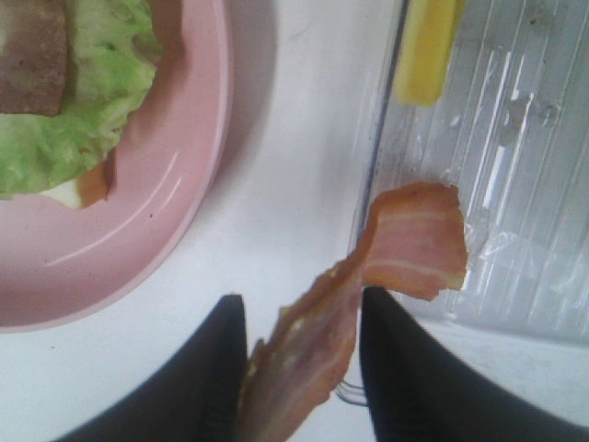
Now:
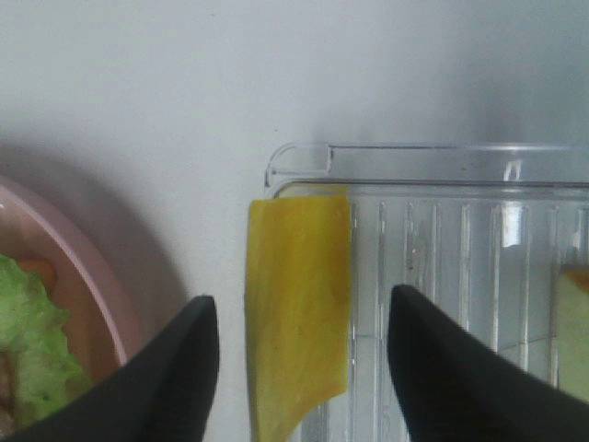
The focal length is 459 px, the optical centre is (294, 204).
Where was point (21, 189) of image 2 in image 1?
out of view
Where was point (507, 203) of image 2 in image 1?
out of view
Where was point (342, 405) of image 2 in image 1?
[428, 118]
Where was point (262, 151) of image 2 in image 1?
out of view
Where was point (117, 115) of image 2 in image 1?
out of view
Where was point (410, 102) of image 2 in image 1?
out of view
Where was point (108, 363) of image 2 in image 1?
[174, 37]
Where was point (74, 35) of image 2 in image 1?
out of view
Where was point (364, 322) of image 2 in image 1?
[473, 24]
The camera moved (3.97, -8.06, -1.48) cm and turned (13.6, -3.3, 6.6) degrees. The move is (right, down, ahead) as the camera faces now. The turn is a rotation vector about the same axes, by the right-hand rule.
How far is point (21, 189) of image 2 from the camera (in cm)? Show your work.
In image 1: out of view, so can't triangulate
Estimated depth ≈ 18.6 cm
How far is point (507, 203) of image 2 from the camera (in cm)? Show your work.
In image 1: out of view, so can't triangulate
Estimated depth ≈ 18.1 cm
